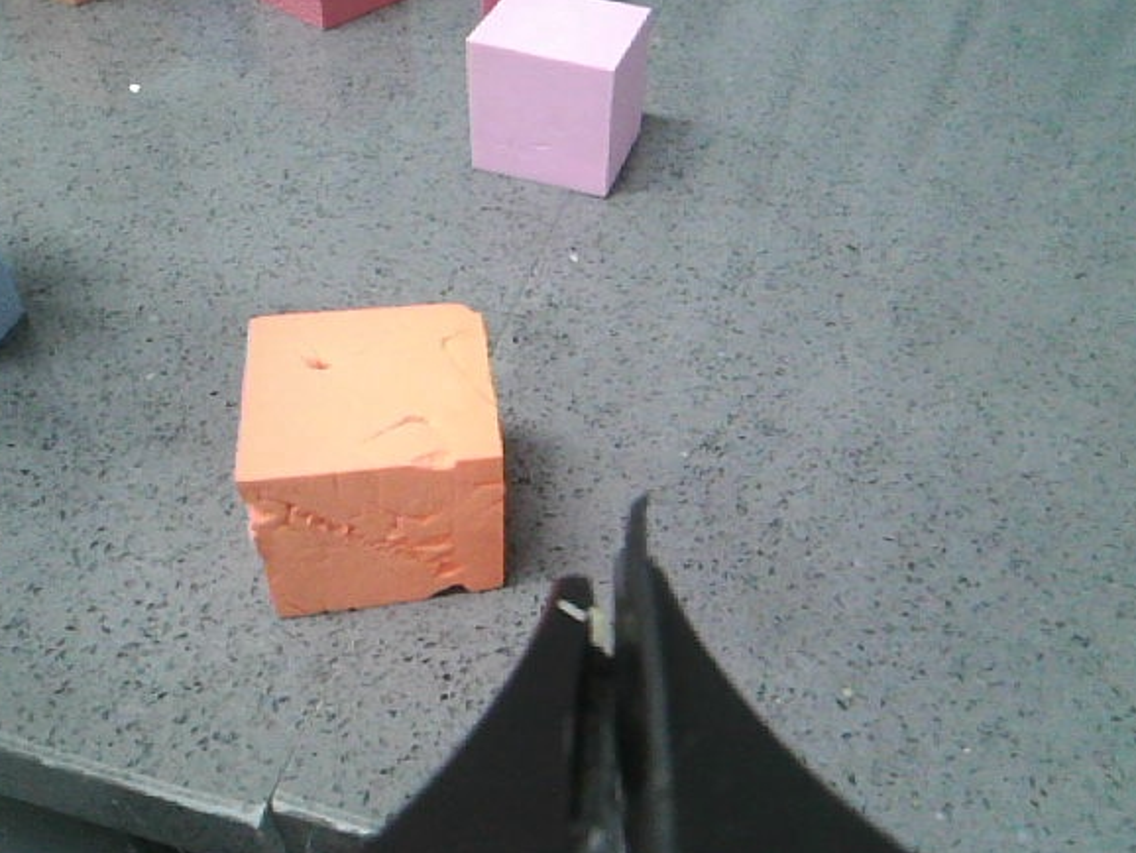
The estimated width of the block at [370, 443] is 6.2 centimeters.
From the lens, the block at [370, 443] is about 23.8 centimeters away.
